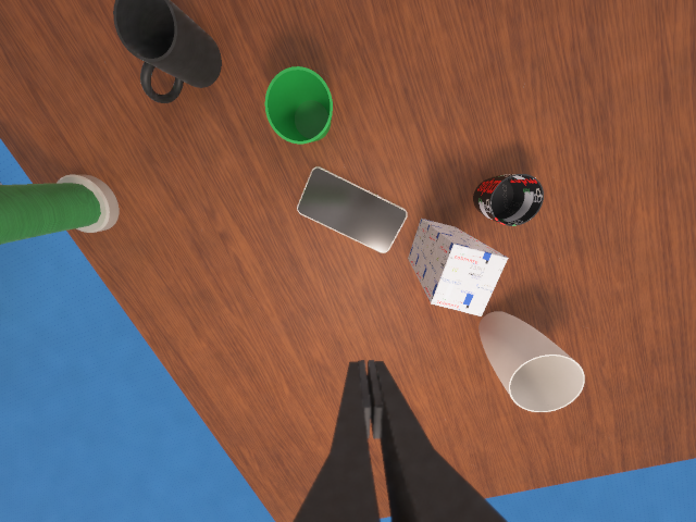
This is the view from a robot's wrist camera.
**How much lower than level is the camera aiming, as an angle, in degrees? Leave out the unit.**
72

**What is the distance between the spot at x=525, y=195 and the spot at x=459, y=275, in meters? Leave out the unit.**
0.188

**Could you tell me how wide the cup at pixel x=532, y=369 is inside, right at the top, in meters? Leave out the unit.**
0.085

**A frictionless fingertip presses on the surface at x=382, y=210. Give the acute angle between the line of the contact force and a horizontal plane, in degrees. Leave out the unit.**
90

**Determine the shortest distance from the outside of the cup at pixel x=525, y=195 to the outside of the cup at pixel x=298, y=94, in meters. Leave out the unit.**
0.213

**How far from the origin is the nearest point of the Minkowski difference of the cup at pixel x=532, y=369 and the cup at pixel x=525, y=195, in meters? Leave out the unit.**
0.147

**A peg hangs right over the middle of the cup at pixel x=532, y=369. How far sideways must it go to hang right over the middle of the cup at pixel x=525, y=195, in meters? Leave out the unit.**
0.220

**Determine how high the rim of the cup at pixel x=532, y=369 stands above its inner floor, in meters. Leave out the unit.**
0.131

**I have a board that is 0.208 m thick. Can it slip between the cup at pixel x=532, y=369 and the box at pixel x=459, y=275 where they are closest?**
No.

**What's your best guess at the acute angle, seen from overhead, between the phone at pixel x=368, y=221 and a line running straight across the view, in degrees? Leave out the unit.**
25

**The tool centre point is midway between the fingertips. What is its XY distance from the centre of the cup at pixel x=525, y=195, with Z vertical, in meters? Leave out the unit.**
0.188

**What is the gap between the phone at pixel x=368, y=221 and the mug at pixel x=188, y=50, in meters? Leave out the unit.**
0.175

